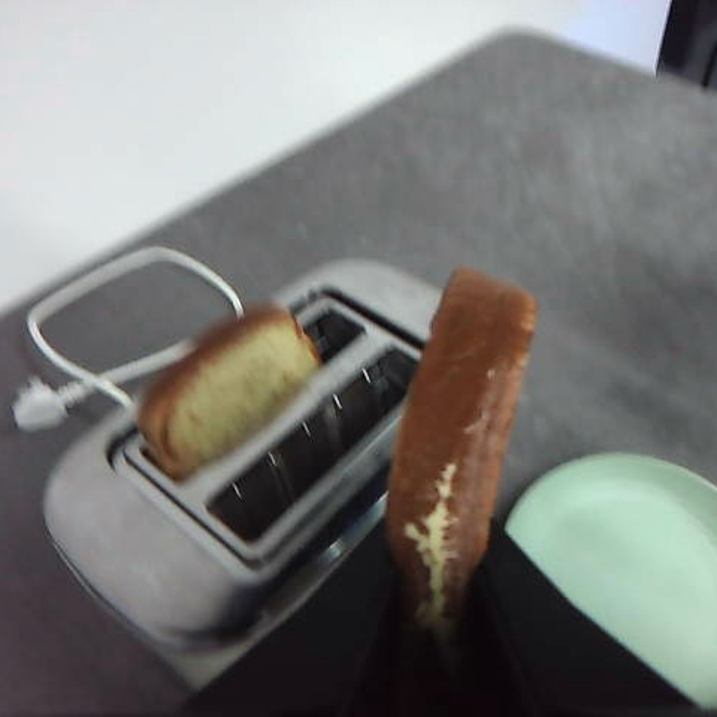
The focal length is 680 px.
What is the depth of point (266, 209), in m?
0.79
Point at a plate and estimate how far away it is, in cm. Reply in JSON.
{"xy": [646, 545], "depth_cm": 51.8}
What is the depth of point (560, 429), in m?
0.59
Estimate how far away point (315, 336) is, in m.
0.43
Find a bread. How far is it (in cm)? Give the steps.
Pixel: (251, 365)
Endpoints: (149, 444), (300, 330)
Size in pixels = sqrt((300 - 149)**2 + (444 - 330)**2) = 189 px
Physical size ~ 9.8 cm
Distance = focal length * physical size / size in pixels = 680 * 9.8 / 189 = 35.3 cm
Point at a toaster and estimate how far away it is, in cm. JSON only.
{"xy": [205, 559], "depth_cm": 31.9}
